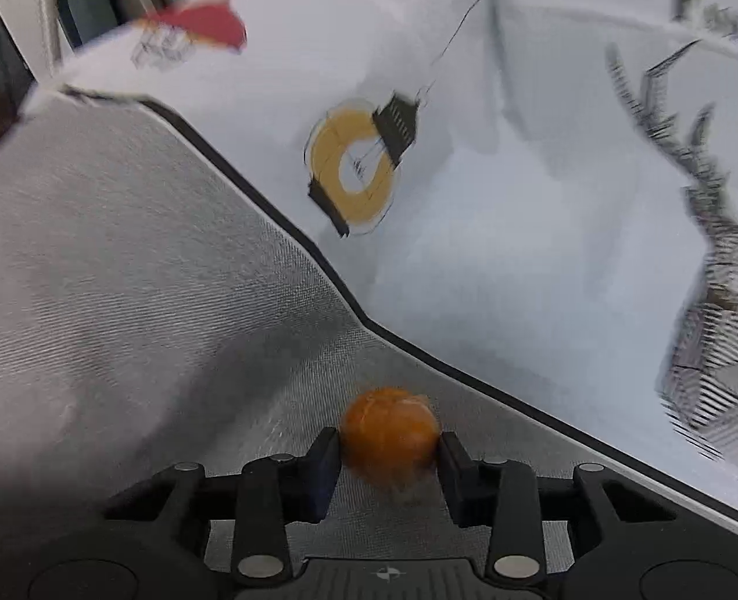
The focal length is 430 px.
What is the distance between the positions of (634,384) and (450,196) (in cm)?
14.8

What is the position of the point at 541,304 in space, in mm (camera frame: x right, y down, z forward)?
(92, 1, 219)

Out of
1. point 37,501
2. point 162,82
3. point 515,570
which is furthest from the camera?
point 162,82

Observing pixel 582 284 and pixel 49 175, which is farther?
pixel 582 284

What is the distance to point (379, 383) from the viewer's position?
214 millimetres

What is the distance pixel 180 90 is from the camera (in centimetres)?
15.2

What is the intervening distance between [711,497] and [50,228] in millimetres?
298

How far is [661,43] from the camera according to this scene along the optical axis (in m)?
0.168

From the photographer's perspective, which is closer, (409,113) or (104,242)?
(104,242)

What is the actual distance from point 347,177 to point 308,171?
2.2 centimetres

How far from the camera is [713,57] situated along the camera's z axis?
0.498ft

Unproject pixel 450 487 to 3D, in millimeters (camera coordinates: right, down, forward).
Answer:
(20, 46, 100)

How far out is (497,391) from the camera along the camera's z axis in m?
0.202

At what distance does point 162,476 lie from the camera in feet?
0.264

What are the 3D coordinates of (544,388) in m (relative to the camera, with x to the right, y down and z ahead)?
(0.085, 0.042, 0.196)

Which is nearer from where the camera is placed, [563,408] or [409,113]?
[563,408]

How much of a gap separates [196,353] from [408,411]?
3.31 inches

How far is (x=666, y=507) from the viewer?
61 mm

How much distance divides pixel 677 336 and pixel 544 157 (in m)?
0.135

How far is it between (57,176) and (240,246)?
85mm

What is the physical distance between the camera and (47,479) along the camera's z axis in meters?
0.123

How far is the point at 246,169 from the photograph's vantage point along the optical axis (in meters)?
0.162

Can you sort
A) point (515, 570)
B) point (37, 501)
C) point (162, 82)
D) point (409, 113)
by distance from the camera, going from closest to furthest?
point (515, 570) < point (37, 501) < point (162, 82) < point (409, 113)
